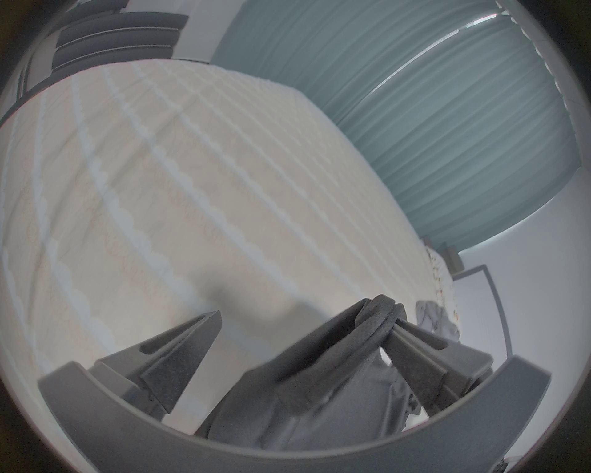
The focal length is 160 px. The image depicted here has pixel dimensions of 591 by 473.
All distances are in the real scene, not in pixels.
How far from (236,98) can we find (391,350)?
505 mm

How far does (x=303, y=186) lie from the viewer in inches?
11.53

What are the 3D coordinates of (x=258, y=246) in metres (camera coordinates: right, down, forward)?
(-0.041, 0.011, 0.179)

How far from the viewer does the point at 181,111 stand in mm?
184

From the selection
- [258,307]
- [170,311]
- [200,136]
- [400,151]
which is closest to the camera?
[170,311]

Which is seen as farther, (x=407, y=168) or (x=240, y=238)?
(x=407, y=168)

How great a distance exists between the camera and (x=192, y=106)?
20.3cm

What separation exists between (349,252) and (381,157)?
1224 mm

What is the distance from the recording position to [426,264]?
0.820 m

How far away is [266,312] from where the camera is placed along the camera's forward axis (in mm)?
150

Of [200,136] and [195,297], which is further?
[200,136]

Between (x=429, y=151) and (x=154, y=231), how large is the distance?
1550 mm

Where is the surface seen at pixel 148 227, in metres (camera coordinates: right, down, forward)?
(-0.132, -0.008, 0.113)

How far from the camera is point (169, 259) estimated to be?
0.380 feet

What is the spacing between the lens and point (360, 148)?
3.787ft

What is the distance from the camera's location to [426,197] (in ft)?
3.657

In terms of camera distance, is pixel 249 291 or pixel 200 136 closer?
pixel 249 291

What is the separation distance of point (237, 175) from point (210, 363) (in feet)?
0.710

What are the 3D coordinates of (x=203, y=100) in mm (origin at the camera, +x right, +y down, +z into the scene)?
(-181, -267, 227)

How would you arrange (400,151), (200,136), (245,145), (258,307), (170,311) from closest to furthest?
(170,311) → (258,307) → (200,136) → (245,145) → (400,151)

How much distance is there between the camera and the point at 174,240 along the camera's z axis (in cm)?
12.5

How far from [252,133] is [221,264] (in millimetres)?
259

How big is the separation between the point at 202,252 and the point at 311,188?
9.19 inches
